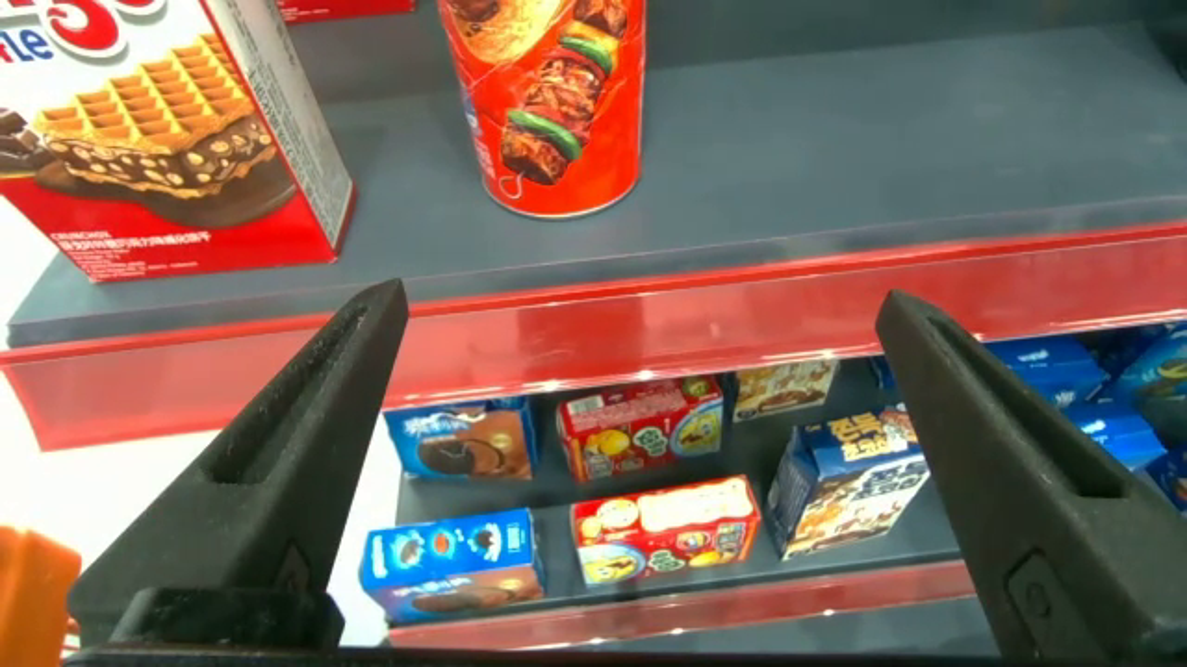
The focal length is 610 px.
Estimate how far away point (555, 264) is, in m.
0.213
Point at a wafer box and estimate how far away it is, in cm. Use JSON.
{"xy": [175, 169], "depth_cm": 18.7}
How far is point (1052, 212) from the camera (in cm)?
21.9
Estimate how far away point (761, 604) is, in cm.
51.9
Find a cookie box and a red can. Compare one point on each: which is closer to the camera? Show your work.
Cookie box: at (447, 567), depth ≈ 45.4 cm
Red can: at (549, 54), depth ≈ 18.3 cm
Compare the depths: 18.3 < 45.4
Closer to the camera: red can
